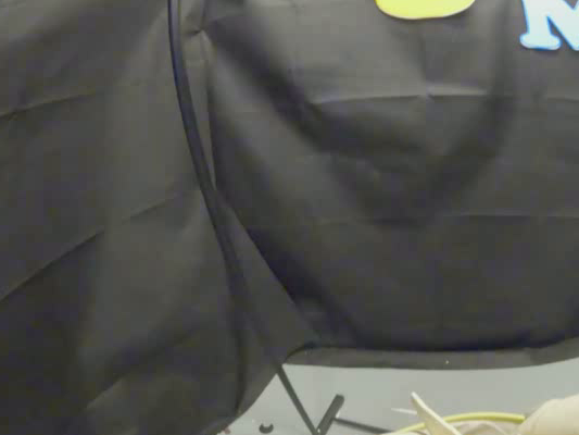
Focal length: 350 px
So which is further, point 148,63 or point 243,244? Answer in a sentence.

In terms of distance to the camera, between point 148,63 and point 243,244 the larger belongs to point 243,244.

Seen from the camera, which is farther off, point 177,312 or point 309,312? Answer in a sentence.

Given point 177,312 and point 309,312, the farther one from the lens is point 309,312.

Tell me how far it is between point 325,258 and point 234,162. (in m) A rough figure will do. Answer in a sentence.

A straight line from point 325,258 to point 234,162 would be 0.40 m long.

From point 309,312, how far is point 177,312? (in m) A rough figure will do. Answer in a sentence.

Point 309,312 and point 177,312 sit about 0.43 m from each other.

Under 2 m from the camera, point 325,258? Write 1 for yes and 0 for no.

1

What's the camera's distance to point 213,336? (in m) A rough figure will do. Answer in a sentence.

The range from the camera to point 213,336 is 0.95 m.

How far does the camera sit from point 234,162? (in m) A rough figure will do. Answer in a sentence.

The camera is separated from point 234,162 by 0.98 m.

